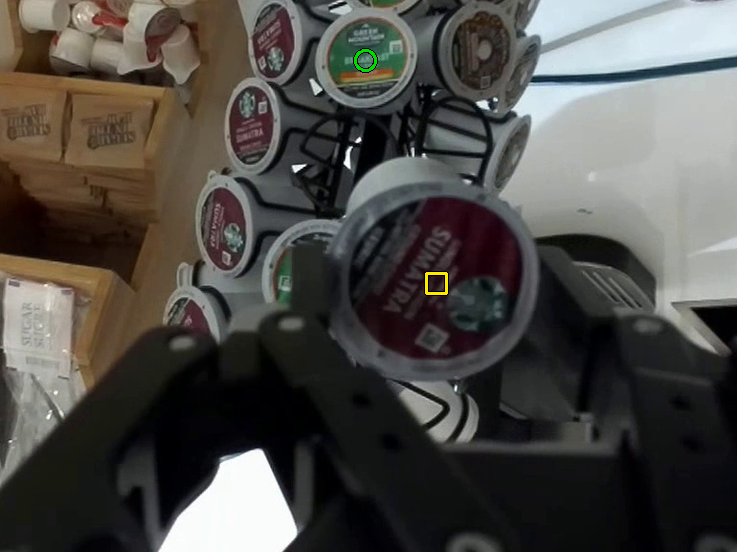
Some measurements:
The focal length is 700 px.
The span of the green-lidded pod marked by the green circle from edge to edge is 5.0 centimetres.
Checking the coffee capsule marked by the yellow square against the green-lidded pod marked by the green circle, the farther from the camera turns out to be the green-lidded pod.
